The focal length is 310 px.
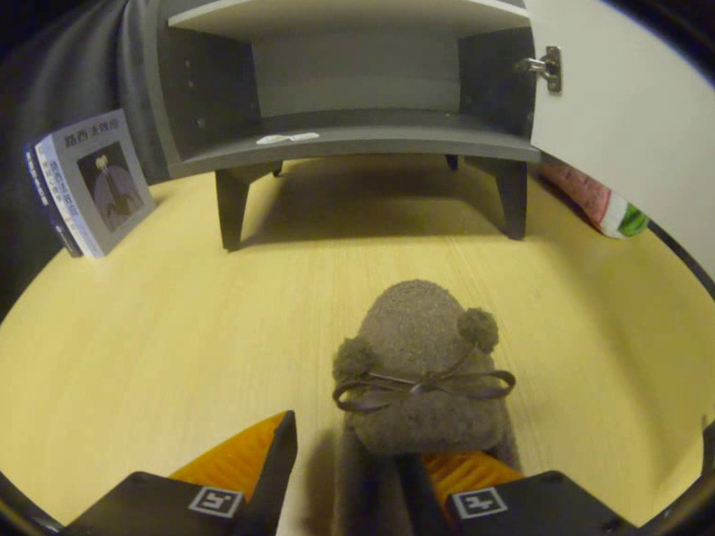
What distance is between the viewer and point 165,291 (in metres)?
0.28

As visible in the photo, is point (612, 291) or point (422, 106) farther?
point (422, 106)

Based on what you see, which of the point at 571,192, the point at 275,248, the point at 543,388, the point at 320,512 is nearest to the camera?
the point at 320,512

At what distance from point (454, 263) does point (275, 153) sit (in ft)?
0.68

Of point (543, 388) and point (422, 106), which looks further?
point (422, 106)

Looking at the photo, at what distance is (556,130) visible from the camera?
0.624ft

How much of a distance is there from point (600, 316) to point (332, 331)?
263 mm

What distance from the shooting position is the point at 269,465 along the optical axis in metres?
0.09

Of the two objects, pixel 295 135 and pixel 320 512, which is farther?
pixel 295 135

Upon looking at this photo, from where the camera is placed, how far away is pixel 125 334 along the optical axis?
9.28 inches

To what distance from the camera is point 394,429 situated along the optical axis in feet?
0.35

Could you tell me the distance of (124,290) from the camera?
0.950 ft

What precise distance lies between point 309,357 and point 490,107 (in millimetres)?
433

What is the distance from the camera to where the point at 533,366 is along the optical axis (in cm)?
19.5

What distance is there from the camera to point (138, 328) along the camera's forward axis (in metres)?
0.24

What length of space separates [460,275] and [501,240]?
3.69 inches

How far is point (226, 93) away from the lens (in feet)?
1.01

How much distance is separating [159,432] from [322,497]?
13.3 centimetres

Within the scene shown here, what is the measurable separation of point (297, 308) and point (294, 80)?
444mm

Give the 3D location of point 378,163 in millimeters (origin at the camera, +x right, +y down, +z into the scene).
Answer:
(39, -219, 526)

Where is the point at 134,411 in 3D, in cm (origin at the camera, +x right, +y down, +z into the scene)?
(-18.3, 12.7, 17.1)

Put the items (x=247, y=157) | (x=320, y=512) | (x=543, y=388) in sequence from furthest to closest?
(x=247, y=157) → (x=543, y=388) → (x=320, y=512)

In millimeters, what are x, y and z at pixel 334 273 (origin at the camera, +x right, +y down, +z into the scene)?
(-23, 6, 295)
